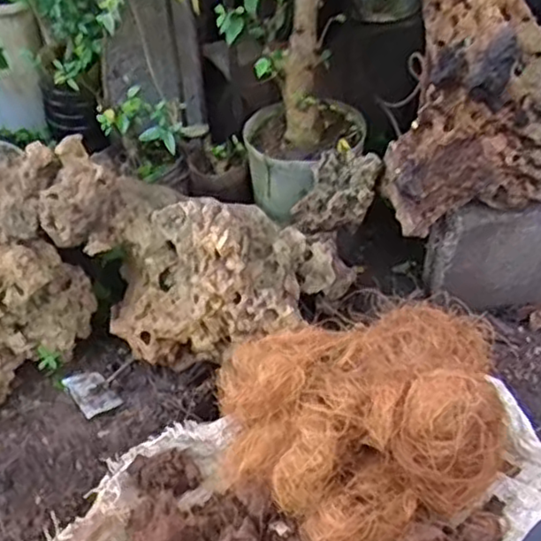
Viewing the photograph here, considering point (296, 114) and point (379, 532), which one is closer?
point (379, 532)

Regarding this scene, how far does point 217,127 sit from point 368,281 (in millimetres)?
355

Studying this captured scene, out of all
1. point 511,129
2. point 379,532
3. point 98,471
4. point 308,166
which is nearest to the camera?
point 379,532

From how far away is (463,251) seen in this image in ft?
2.502

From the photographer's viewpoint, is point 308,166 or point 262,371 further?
point 308,166

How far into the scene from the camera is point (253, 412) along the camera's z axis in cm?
65.6

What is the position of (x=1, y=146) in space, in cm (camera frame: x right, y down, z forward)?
(-33.1, -15.1, 86.3)

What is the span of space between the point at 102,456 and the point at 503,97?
53.4cm

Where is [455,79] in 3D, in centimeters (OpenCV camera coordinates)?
(17.2, -17.5, 63.3)

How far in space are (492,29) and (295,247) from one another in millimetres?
332

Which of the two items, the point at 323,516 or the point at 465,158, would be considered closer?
the point at 323,516

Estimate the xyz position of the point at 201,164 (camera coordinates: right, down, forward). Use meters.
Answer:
(-0.089, -0.136, 0.904)

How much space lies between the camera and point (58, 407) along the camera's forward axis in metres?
0.747

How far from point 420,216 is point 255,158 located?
0.221 m

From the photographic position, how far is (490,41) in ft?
1.920

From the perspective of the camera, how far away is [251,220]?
836mm

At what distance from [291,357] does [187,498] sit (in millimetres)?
188

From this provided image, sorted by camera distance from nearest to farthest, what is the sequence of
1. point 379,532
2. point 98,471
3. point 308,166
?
1. point 379,532
2. point 98,471
3. point 308,166

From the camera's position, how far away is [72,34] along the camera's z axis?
0.868 metres

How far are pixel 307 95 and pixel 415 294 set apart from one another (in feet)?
0.916

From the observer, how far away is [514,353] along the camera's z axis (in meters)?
0.795

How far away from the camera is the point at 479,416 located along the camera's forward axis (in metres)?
0.571

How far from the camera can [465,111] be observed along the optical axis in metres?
0.660
